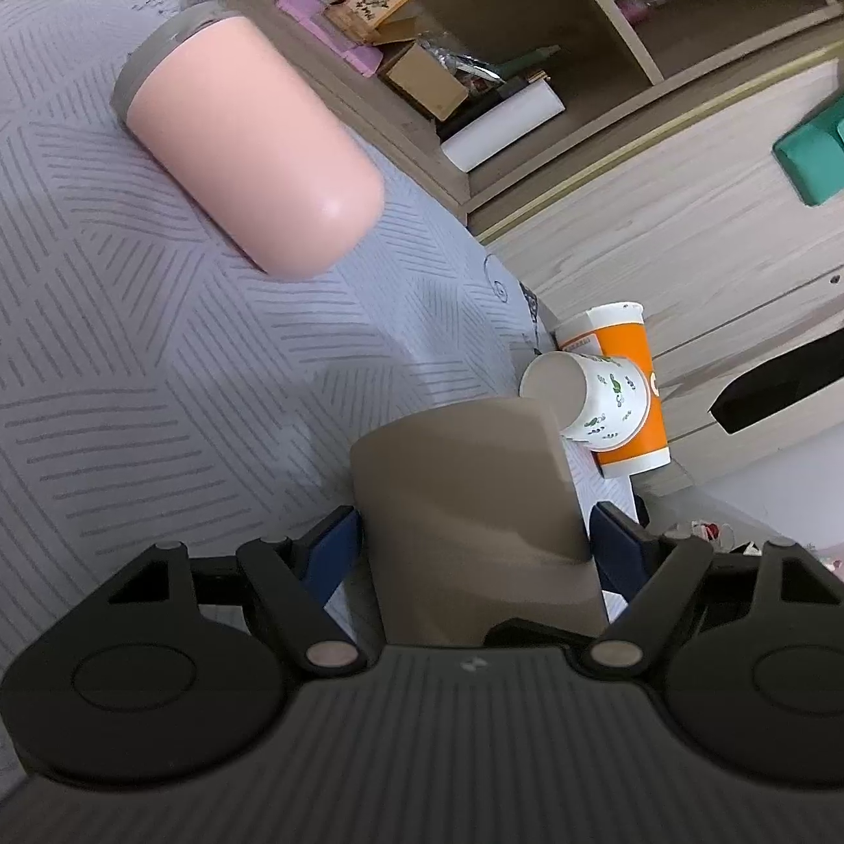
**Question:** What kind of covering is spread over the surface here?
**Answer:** A pale grey cloth with line patterns

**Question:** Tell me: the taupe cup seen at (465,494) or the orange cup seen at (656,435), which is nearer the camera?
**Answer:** the taupe cup

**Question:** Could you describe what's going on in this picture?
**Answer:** A black two-fingered gripper is closed around, or positioned about, a taupe cup-like object on a surface covered with a pale, line-patterned cloth. A pink tumbler with a grey end lies nearby, and a white leaf-print paper cup and an orange and white cup are farther back. Behind them are pale wooden panels and open shelves holding assorted items.

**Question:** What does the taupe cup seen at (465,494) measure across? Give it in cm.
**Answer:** roughly 6.6 centimeters

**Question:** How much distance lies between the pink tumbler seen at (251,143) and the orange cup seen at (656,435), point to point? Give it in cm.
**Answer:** roughly 34.9 centimeters

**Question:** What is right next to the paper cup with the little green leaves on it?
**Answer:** An orange and white cup

